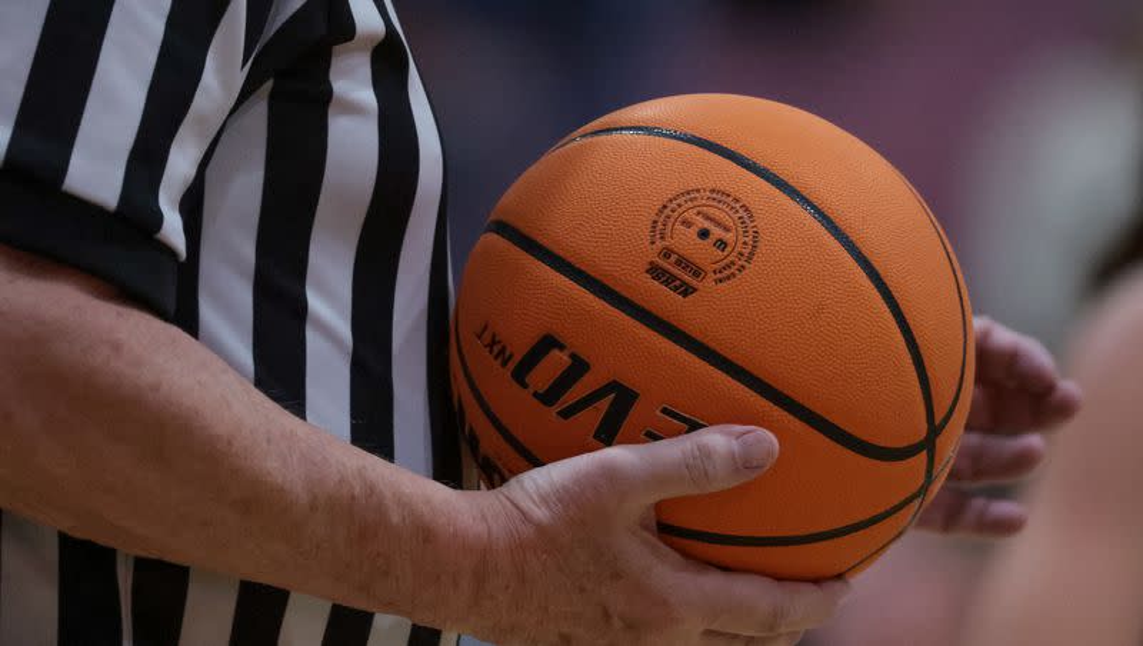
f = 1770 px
Tell me how wide the basketball @ <725, 326> is. I need it in centimeters.
Around 23.7 centimeters.

